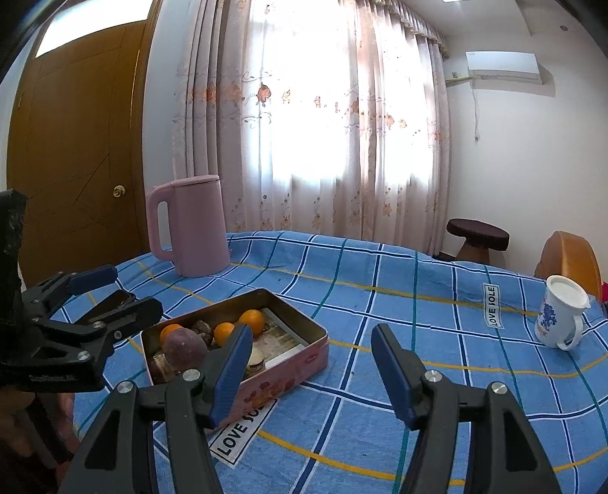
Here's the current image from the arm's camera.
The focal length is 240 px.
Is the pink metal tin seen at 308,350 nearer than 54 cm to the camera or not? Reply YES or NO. YES
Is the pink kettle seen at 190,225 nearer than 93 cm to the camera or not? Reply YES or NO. YES
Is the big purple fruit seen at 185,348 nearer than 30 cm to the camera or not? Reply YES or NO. YES
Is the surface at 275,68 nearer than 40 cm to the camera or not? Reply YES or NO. NO
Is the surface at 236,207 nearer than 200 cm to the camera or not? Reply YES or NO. YES
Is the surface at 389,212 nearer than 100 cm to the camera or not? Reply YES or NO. NO
